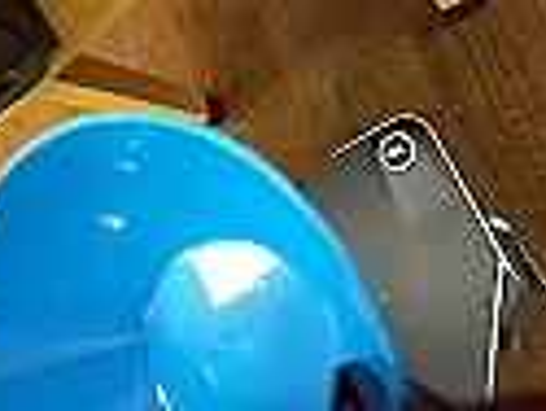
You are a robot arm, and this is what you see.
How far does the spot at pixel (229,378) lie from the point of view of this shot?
Estimated at 18 centimetres.

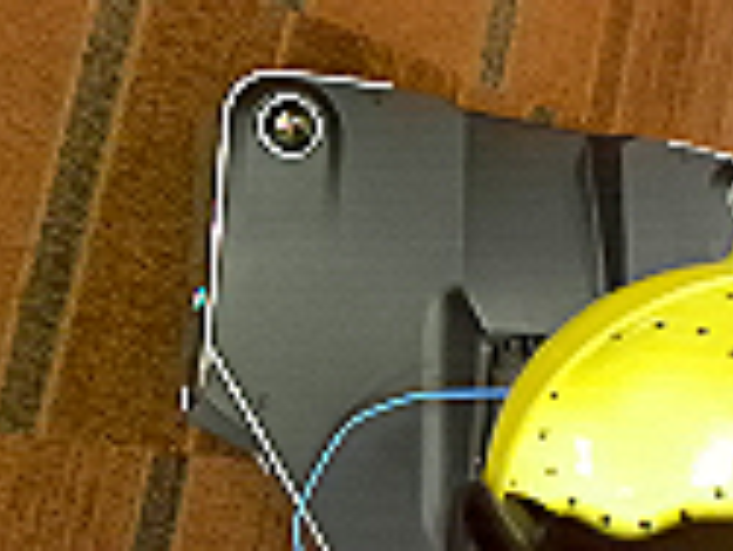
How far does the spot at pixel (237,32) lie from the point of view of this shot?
Estimated at 73 centimetres.

